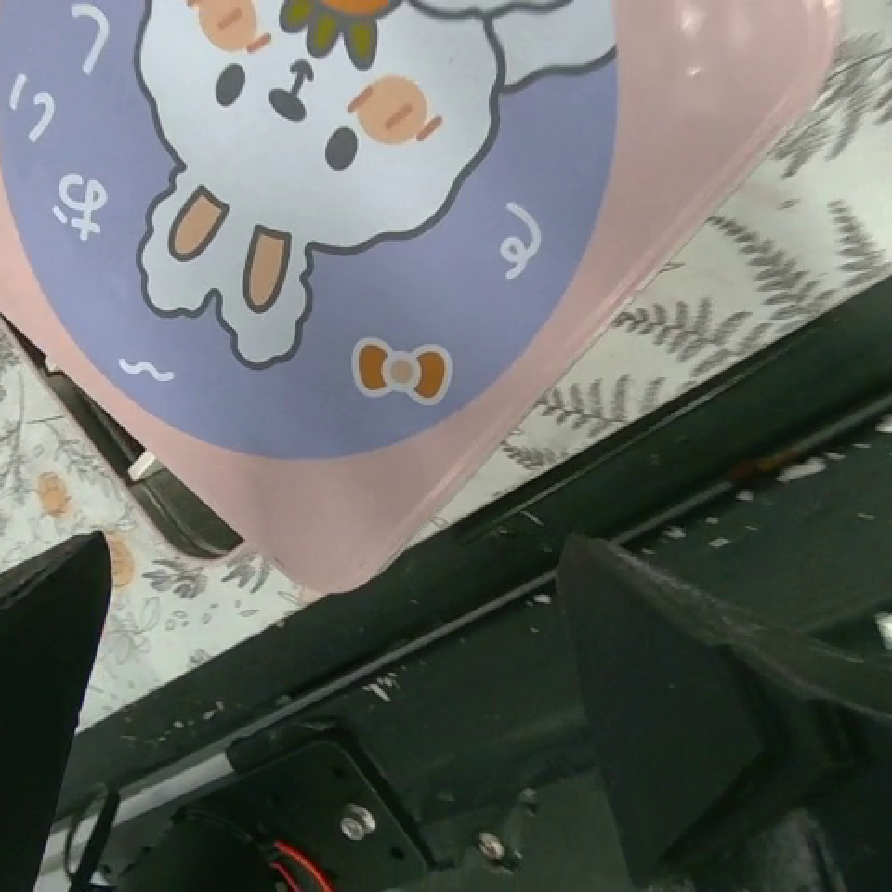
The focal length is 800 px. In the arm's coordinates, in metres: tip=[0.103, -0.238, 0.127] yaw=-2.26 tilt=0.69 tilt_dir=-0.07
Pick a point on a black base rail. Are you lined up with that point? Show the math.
Black base rail: at (448, 591)
Where the gripper would land, going straight down: (438, 464)
Offset right in the image ~ -0.019 m
Offset up in the image ~ -0.076 m
Image right, in the arm's axes = (cos(yaw), sin(yaw)) = (cos(-2.26), sin(-2.26)) = (-0.636, -0.772)
Image up, in the arm's axes = (-sin(yaw), cos(yaw)) = (0.772, -0.636)
Move = offset right * image right + offset up * image up = -0.019 * (-0.636, -0.772) + (-0.076) * (0.772, -0.636) = (-0.047, 0.063) m
Goal = tip + move = (0.103, -0.238) + (-0.047, 0.063) = (0.056, -0.175) m
Distance to move = sqrt((-0.047)**2 + 0.063**2) = 0.079 m
Lined up (within 0.02 m)? 0.079 >= 0.02, so no
